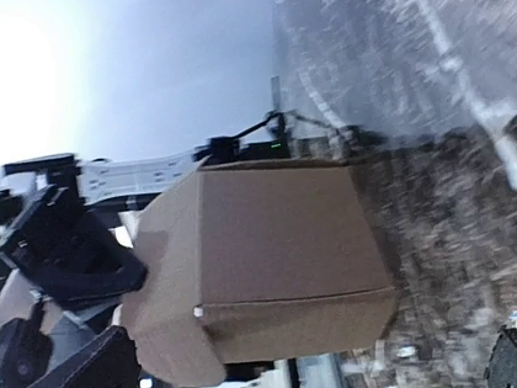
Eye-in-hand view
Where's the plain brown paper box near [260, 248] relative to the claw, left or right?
left
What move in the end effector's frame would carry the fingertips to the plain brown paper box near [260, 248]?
left: 29 mm, then down: 57 mm, then forward: 112 mm
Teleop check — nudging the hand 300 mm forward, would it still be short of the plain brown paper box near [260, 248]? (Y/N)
N
